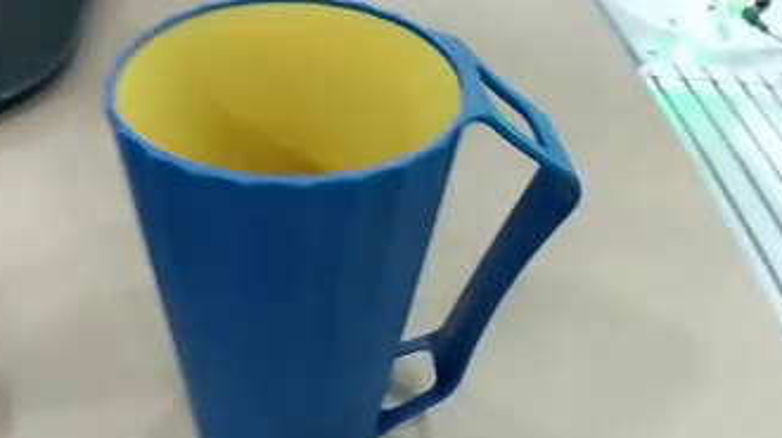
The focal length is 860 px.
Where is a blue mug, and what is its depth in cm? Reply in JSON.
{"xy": [287, 129], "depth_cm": 22.4}
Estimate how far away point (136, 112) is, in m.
0.185
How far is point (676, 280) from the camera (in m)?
0.311
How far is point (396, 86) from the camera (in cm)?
20.3
